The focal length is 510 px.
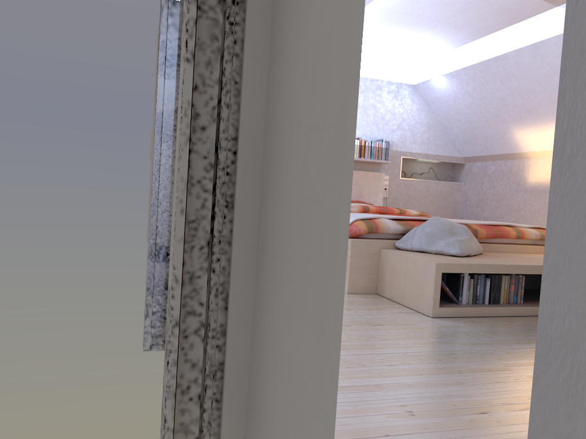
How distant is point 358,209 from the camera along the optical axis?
540cm

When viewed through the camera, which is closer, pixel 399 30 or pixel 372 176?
pixel 399 30

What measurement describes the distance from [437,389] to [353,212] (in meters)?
3.73

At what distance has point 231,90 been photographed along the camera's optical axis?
1.06 m

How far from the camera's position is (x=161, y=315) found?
1.93m

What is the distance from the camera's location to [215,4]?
103cm

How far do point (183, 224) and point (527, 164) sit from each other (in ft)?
19.4

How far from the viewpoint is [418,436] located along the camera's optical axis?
4.43 feet

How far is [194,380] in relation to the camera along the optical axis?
1.07 metres

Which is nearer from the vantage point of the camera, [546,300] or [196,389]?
[546,300]

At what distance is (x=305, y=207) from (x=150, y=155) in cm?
539

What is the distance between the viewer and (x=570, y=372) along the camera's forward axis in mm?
732

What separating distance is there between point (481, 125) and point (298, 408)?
6.13 metres

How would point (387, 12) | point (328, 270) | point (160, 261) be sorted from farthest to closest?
point (387, 12) → point (160, 261) → point (328, 270)

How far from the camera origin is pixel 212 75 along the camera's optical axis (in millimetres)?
1042

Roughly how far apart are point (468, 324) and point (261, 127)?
2058 mm

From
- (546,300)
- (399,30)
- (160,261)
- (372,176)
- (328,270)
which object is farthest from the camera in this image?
(372,176)

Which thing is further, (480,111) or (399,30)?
(480,111)

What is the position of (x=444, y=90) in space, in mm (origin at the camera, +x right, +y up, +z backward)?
(1901, 1622, -6350)

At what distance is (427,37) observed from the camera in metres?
5.36

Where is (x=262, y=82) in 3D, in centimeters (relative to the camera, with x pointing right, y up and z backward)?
(-6, 28, -105)

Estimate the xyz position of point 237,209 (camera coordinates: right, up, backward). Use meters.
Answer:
(-0.11, 0.02, -1.05)

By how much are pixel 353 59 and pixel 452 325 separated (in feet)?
7.39
